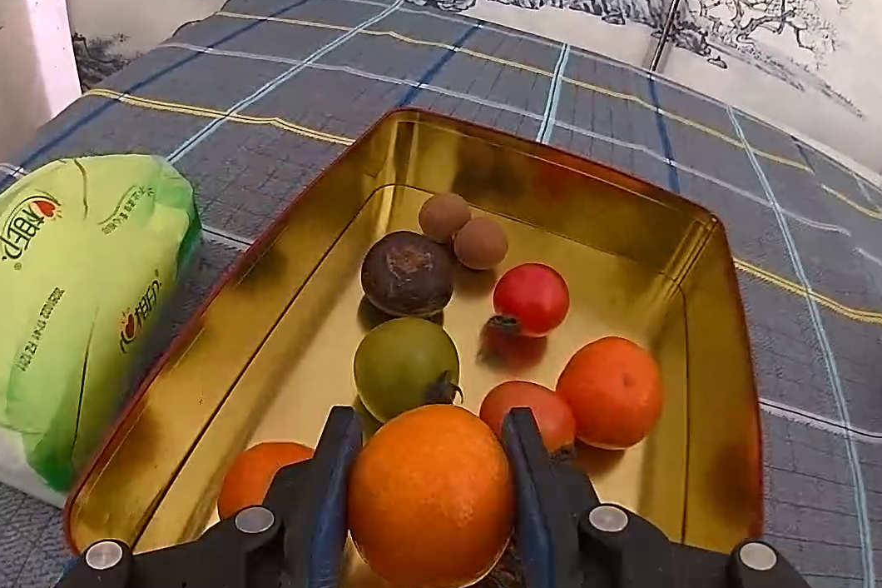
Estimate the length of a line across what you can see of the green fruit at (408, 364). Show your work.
Real size ≈ 3.4 cm
Edge pixels: (354, 380), (456, 350)
Apparent size = √((456 - 354)² + (380 - 350)²) = 106 px
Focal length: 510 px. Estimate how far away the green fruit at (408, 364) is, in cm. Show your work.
Distance = focal length × real size / apparent size = 510 × 3.4 / 106 = 16.4 cm
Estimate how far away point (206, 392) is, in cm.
15.6
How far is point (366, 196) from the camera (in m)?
0.248
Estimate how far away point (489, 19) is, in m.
0.634
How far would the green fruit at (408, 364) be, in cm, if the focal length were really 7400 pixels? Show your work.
Distance = focal length × real size / apparent size = 7400 × 3.4 / 106 = 237.4 cm
